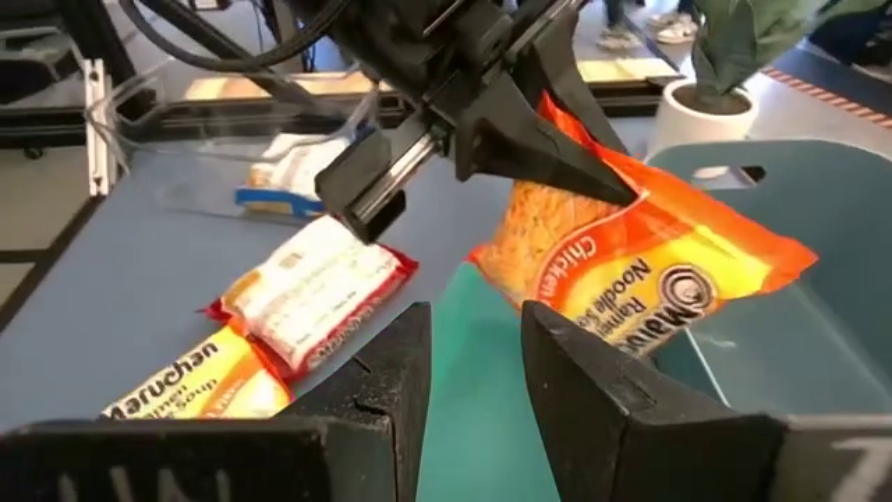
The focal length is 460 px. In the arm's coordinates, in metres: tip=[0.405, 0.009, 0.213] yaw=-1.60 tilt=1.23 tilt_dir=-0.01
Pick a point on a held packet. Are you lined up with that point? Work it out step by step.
Held packet: pixel (634, 265)
Where the gripper would land if it went straight down: below the image
Gap right in the image ~ 0.071 m
Gap up in the image ~ 0.074 m
Image right, in the arm's axes = (cos(yaw), sin(yaw)) = (cos(-1.60), sin(-1.60)) = (-0.029, -1.000)
Image up, in the arm's axes = (-sin(yaw), cos(yaw)) = (1.000, -0.029)
Move = gap right * image right + gap up * image up = 0.071 * (-0.029, -1.000) + 0.074 * (1.000, -0.029) = (0.072, -0.073) m
New position = tip + move = (0.405, 0.009) + (0.072, -0.073) = (0.477, -0.064) m
Length of the move = sqrt(0.072**2 + (-0.073)**2) = 0.103 m
Lined up (within 0.02 m)? 0.103 >= 0.02, so no
